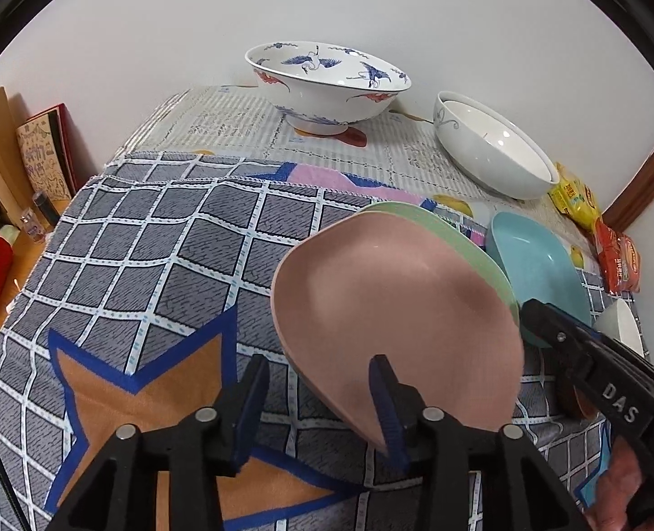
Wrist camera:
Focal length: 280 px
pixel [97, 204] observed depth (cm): 18
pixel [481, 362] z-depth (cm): 14
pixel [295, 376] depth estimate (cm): 14
